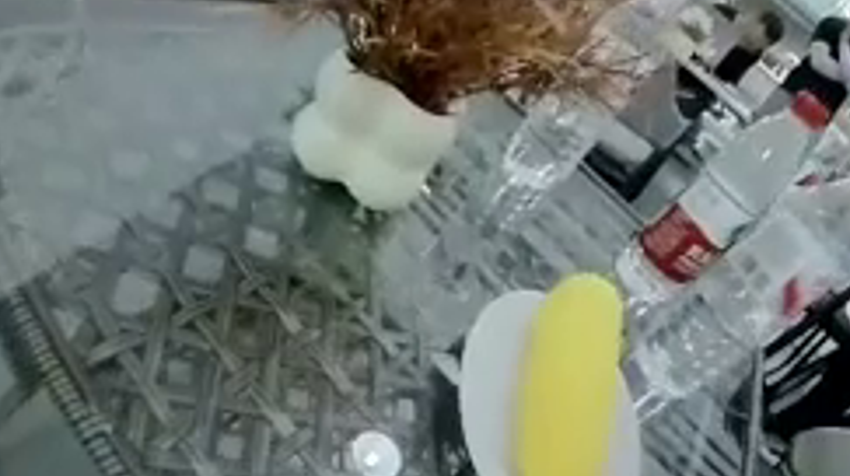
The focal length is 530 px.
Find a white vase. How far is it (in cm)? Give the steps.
Position in the image: (355, 134)
Edges: (309, 103), (427, 171)
Span in the image = √((427 − 309)² + (171 − 103)²) = 136 px
True span ≈ 8.3 cm
Distance from the camera = focal length × true span / span in the image = 530 × 8.3 / 136 = 32.3 cm
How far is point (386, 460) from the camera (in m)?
0.239
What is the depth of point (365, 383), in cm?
26.4
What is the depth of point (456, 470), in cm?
25.8
